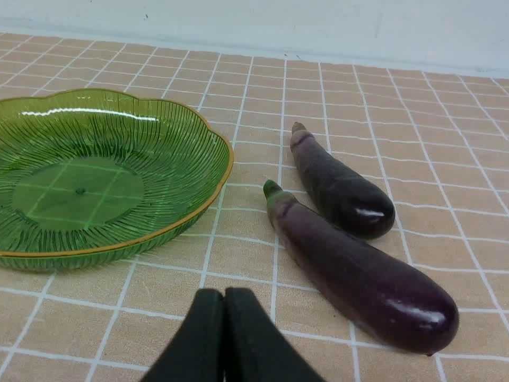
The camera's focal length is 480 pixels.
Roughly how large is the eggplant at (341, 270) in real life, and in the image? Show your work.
Physical span ≈ 13.6 cm
Endpoints: (274, 229), (452, 338)
Span in pixels = √((452 − 274)² + (338 − 229)²) = 209 px
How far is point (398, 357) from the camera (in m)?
0.29
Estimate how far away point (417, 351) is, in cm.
28.2
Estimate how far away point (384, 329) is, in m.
0.28
